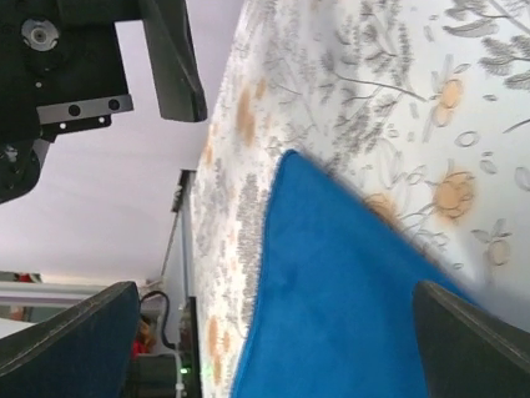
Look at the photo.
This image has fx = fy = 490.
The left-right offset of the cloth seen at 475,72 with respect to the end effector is 6.9 cm right.
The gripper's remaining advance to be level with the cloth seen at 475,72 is 6.8 cm.
